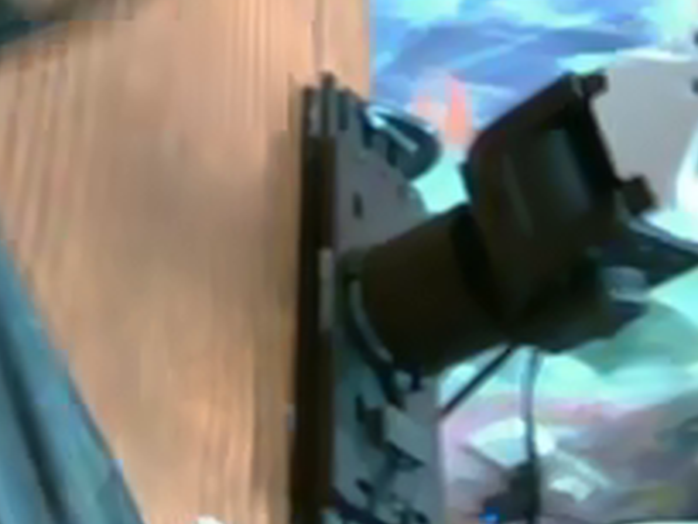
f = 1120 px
**Question:** Which object has the greater depth, pixel column 446, row 217 or pixel column 545, row 419?
1) pixel column 446, row 217
2) pixel column 545, row 419
**Answer:** 2

**Question:** Which object has the greater depth, pixel column 569, row 446 or pixel column 569, row 292?
1) pixel column 569, row 446
2) pixel column 569, row 292
**Answer:** 1

**Question:** Which object has the greater depth, pixel column 651, row 368 or pixel column 251, row 412?
1) pixel column 651, row 368
2) pixel column 251, row 412
**Answer:** 1

